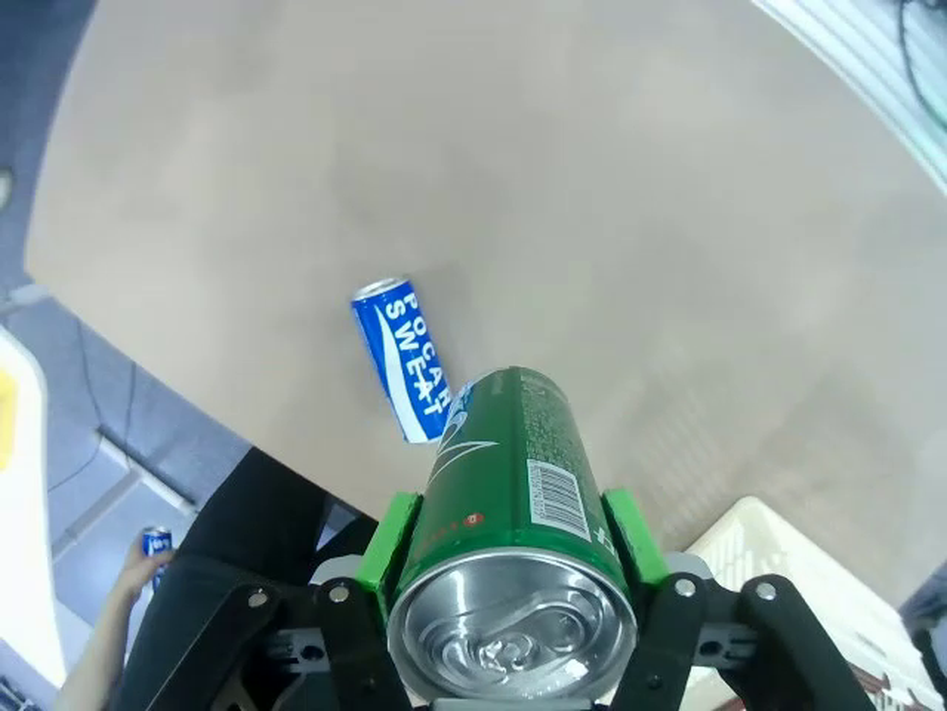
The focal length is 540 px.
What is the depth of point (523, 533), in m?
0.10
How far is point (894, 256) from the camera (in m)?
0.36
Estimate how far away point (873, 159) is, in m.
0.34
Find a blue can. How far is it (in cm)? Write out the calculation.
Position in the image: (386, 307)
Opposite edges: (377, 372), (434, 350)
Size in the image = √((434 − 377)² + (372 − 350)²) = 61 px
Actual size ≈ 4.8 cm
Distance from the camera = focal length × actual size / size in the image = 540 × 4.8 / 61 = 42.5 cm
